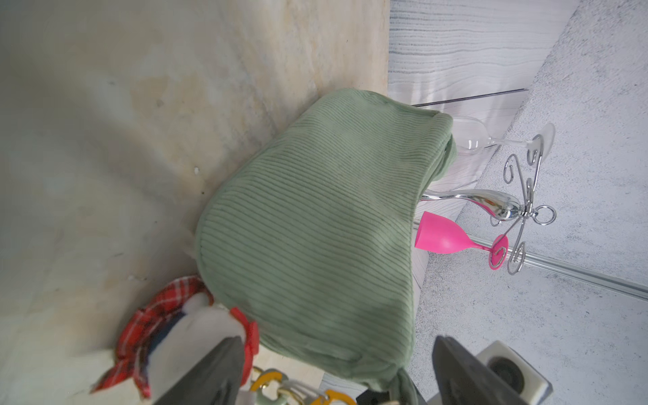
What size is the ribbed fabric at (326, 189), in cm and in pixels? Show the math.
True size ~ 21.1 cm
Endpoints: (296, 358), (344, 89)
Size in pixels = sqrt((344 - 296)**2 + (358 - 89)**2) = 273 px
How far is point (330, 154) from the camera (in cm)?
16.8
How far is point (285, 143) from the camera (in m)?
0.164
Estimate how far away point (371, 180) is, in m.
0.168
